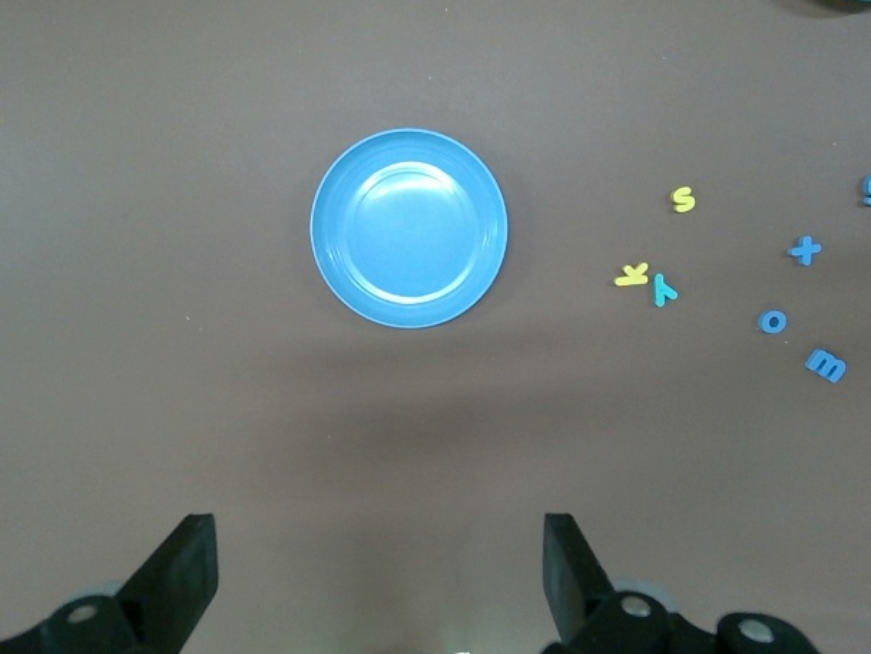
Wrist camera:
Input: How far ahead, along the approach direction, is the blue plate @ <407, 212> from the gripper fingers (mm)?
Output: 420 mm
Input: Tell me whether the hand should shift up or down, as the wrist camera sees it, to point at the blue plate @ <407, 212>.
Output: Up
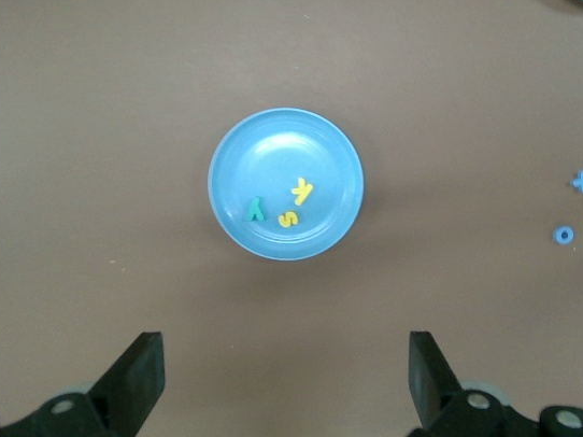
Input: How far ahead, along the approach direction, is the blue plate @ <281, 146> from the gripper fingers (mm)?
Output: 391 mm
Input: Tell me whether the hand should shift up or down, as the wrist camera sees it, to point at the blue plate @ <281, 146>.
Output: Up
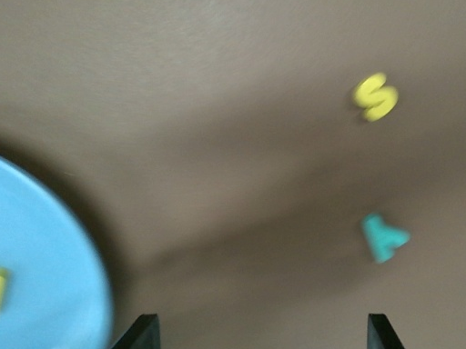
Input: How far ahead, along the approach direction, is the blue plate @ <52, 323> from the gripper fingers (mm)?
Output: 58 mm
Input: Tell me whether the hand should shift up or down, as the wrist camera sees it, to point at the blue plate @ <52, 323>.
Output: Down
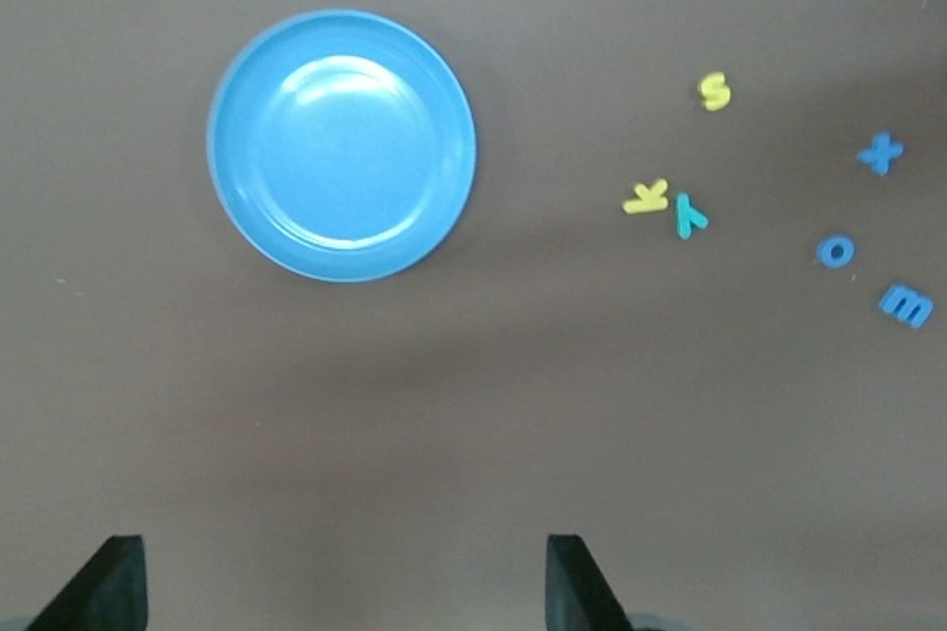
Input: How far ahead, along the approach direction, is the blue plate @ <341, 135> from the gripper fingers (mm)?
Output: 368 mm
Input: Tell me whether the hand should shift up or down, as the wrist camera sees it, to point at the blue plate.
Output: Up
